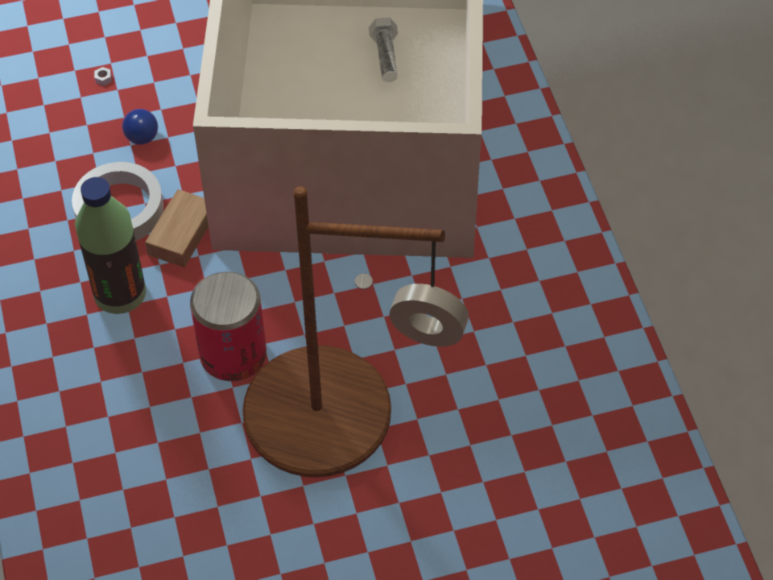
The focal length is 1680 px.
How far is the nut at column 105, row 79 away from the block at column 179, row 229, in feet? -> 0.9
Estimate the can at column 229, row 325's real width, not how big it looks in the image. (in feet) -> 0.2
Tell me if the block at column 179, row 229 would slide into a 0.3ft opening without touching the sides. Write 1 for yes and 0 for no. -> 1
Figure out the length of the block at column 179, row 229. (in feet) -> 0.3
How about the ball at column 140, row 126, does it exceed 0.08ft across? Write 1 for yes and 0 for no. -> 1
